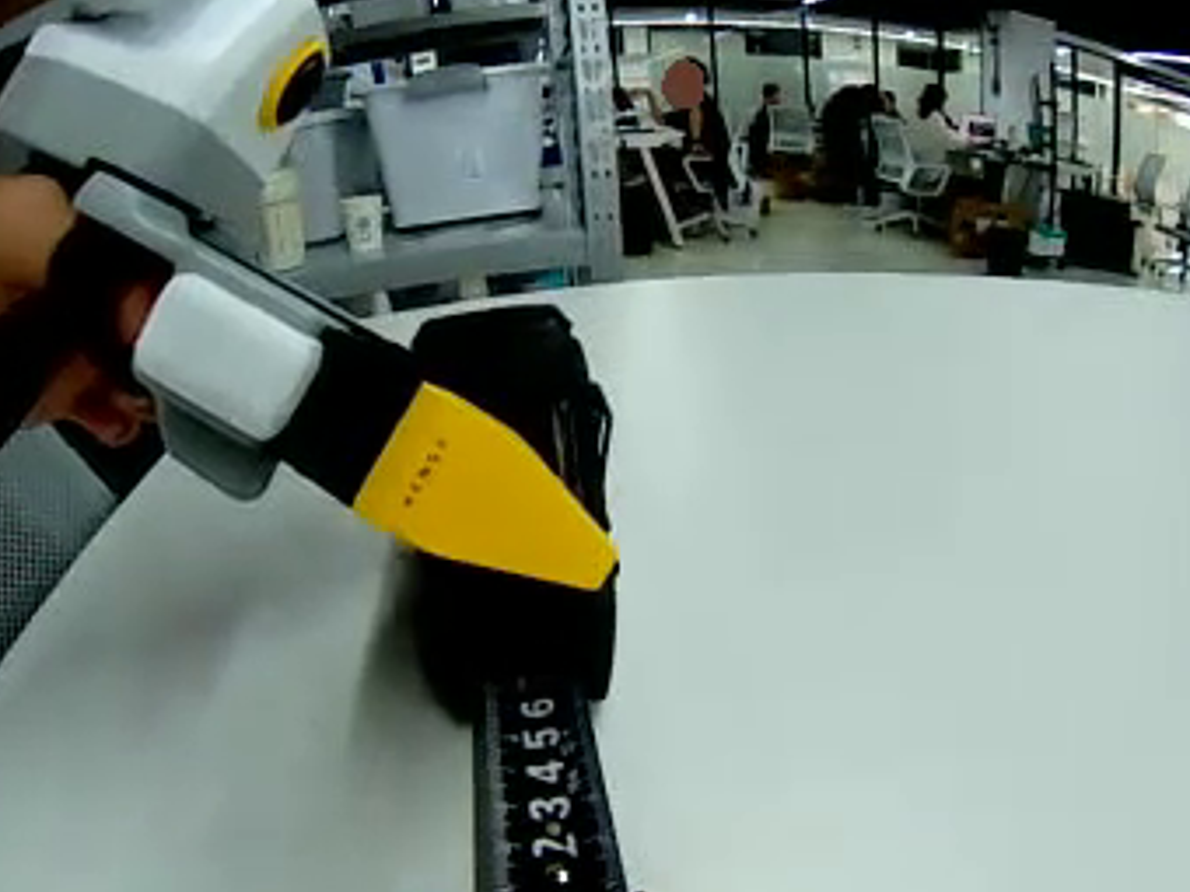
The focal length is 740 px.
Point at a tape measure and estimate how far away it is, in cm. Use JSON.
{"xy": [551, 872], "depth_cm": 12.1}
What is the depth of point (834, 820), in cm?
14.5
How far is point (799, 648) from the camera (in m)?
0.19
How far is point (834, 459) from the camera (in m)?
0.28
